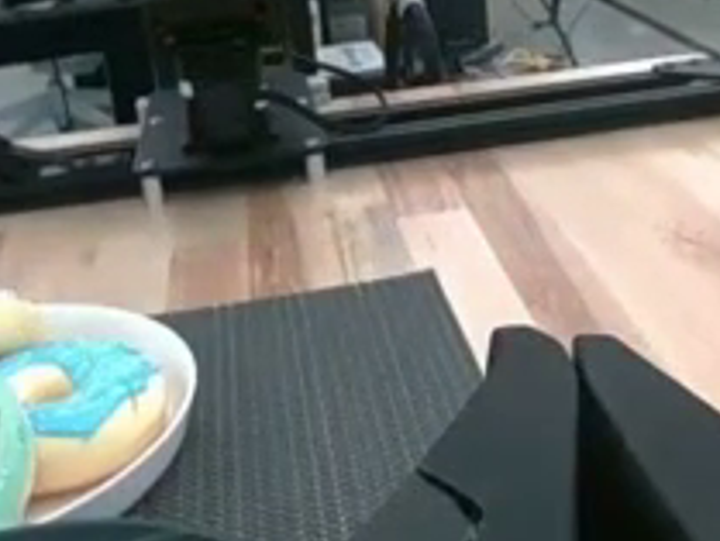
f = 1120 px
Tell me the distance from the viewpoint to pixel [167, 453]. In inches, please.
17.0 inches
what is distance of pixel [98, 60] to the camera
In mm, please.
1145 millimetres
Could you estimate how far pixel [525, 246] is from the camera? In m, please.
0.609 metres
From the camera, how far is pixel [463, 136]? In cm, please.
77.3 centimetres
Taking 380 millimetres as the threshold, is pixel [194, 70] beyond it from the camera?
yes
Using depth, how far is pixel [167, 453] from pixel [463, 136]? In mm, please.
404 millimetres
